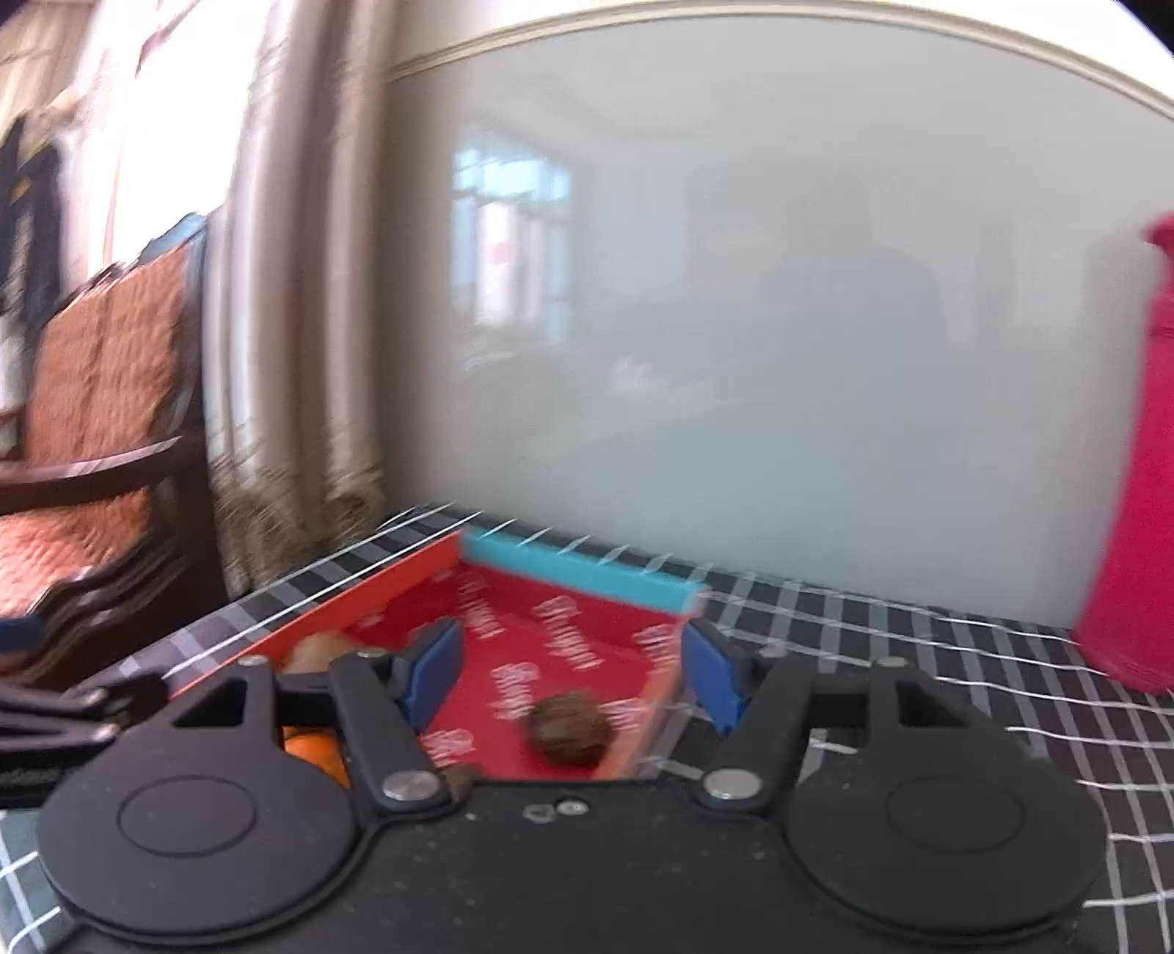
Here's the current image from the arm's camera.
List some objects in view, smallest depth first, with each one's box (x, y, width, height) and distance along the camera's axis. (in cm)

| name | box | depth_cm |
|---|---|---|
| brown round fruit | [280, 630, 83, 44] | 22.0 |
| brown round fruit | [525, 690, 91, 77] | 23.7 |
| red cardboard box | [241, 531, 460, 248] | 35.2 |

